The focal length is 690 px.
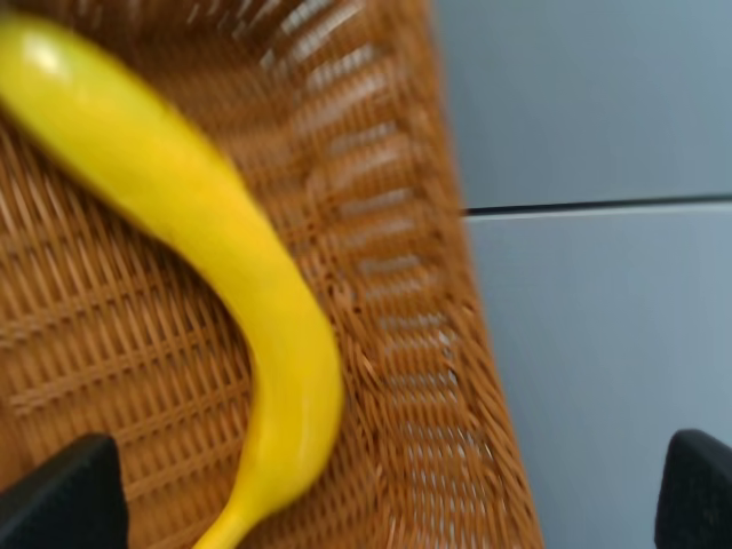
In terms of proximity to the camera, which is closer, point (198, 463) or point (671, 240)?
point (198, 463)

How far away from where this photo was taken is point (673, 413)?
1.193ft

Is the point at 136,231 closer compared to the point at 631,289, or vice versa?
the point at 136,231

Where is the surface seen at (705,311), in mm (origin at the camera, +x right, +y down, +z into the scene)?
(166, 18, 348)

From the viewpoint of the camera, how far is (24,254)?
0.232 metres

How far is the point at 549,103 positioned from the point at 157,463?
0.247 m

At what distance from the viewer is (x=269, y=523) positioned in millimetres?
286

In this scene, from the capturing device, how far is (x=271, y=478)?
26.6 centimetres

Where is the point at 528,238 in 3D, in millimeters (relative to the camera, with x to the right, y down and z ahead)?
(84, -20, 368)

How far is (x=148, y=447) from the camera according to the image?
0.258 meters

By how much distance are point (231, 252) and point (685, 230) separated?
8.99 inches

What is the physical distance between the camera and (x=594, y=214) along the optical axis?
0.356m

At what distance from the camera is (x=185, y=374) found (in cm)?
26.4

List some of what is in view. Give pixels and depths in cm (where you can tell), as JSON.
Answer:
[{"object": "basket weave", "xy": [400, 287]}, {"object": "banana", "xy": [230, 253], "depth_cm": 24.3}]

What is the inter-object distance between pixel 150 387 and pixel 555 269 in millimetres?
213

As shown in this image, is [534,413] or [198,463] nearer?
[198,463]

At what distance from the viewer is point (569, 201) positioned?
0.361 meters

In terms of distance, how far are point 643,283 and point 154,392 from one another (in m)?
0.241
